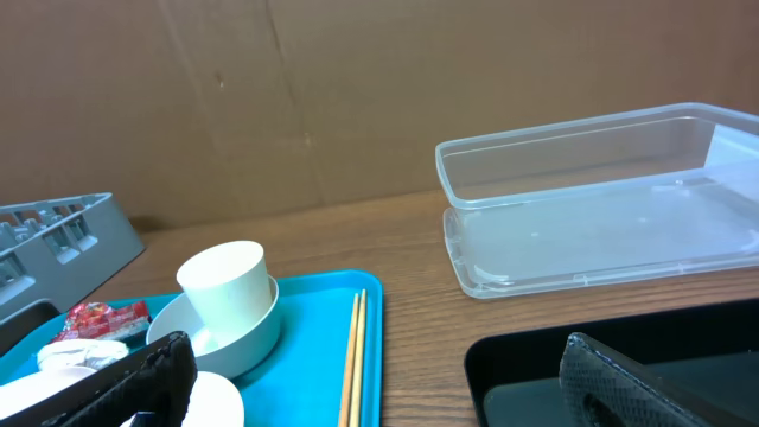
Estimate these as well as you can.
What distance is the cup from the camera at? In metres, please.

0.341m

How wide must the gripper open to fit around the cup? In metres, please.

0.068m

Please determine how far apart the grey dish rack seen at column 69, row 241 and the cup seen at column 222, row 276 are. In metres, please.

0.331m

